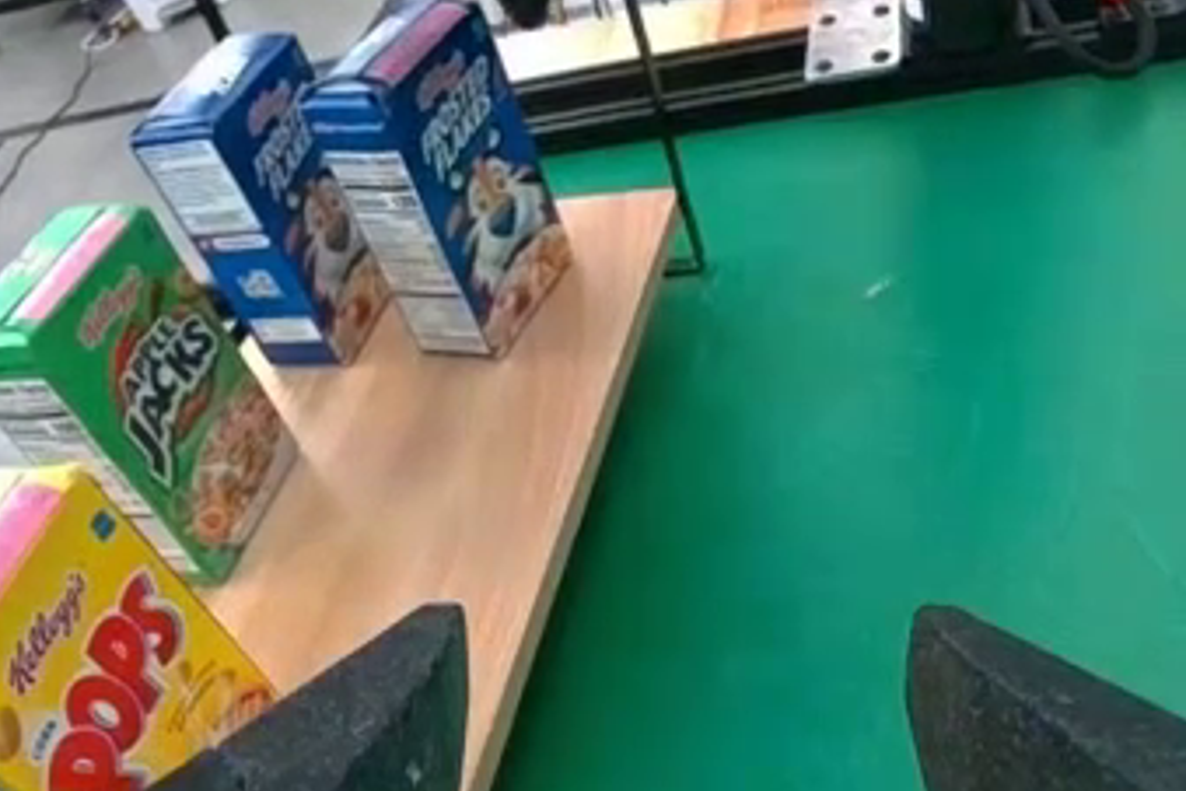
- How long is the blue cereal box near (x=418, y=124) at its longest point?
- 12.9 centimeters
- Quick check: how far is the yellow cereal box near (x=36, y=673) from the green box near (x=92, y=355)?
- 13.3 centimeters
- How far back from the lens is the yellow cereal box near (x=36, y=673)?
- 26.4 centimeters
